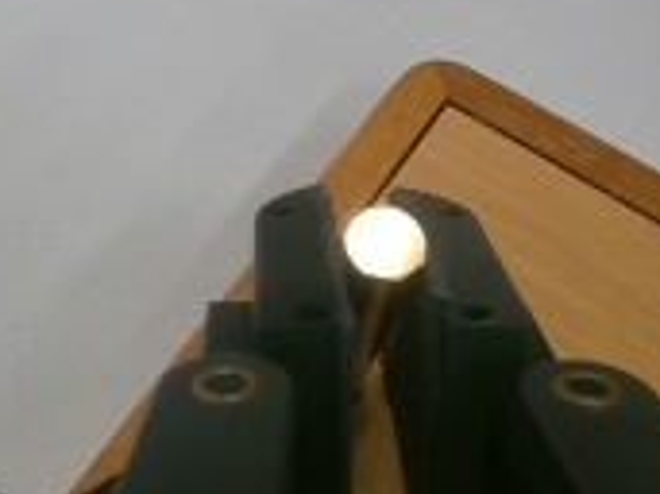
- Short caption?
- Gripper holding a bright round-ended object
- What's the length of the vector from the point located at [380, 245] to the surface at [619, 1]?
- roughly 5.0 inches
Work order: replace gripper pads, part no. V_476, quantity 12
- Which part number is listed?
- The part number is V_476.
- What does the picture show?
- A dark gripper holds something with a bright, round end above a wooden board or tray with a raised rim, on a pale surface.
